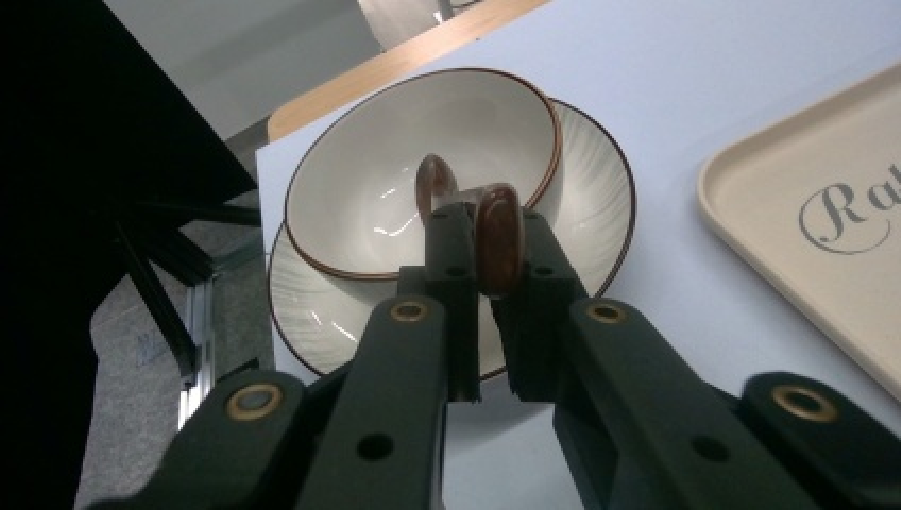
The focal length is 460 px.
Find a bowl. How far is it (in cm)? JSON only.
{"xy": [470, 115], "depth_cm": 21.4}
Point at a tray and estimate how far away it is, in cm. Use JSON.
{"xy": [800, 188], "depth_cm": 20.2}
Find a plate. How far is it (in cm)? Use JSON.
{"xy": [319, 313], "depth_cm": 21.8}
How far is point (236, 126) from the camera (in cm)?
173.7
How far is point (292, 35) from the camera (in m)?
1.62
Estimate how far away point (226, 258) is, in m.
1.43
